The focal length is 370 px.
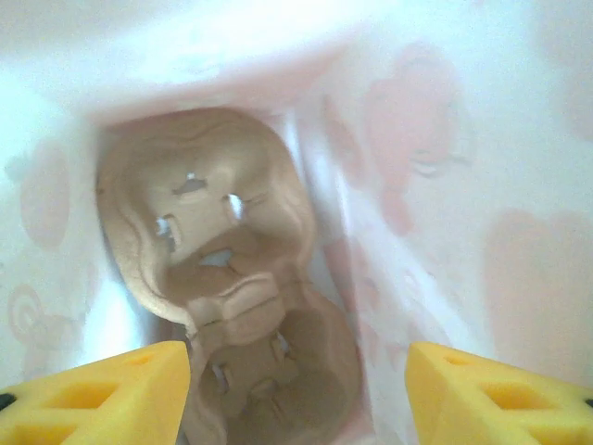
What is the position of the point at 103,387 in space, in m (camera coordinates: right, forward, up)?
(-0.037, 0.071, -0.032)

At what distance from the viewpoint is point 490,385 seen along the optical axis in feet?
0.228

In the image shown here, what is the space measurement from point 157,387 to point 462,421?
59mm

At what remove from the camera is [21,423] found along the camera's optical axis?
0.058 m

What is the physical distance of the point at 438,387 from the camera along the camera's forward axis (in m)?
0.075

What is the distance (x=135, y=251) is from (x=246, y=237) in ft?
0.168

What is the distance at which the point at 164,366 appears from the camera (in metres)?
0.078

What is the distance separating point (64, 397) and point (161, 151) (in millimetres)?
117

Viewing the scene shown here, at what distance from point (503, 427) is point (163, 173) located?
151 millimetres

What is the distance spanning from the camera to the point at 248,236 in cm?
18.1

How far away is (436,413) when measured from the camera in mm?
76

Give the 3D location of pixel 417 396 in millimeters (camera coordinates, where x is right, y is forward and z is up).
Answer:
(30, 87, -41)

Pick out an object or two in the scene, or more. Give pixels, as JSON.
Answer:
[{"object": "pulp cup carrier", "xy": [232, 278]}]

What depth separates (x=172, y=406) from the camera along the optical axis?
0.275 feet

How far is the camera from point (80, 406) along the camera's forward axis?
7.1 cm
